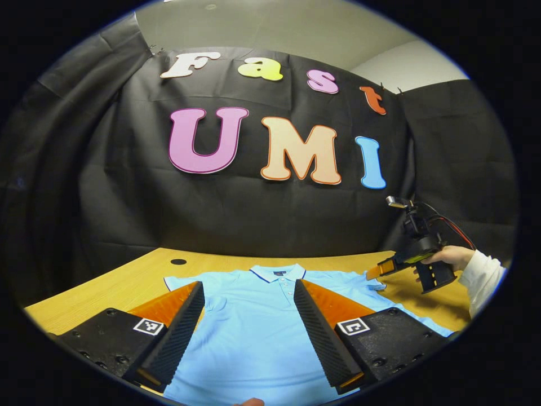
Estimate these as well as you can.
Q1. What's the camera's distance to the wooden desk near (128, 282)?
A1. 29.1 centimeters

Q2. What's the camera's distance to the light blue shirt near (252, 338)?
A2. 19.6 centimeters

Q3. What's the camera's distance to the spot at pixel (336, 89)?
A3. 72.4 centimeters

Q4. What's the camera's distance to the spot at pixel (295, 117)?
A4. 67.1 centimeters

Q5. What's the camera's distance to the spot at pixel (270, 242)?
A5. 64.8 centimeters

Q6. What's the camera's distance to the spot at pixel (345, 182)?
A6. 69.9 centimeters

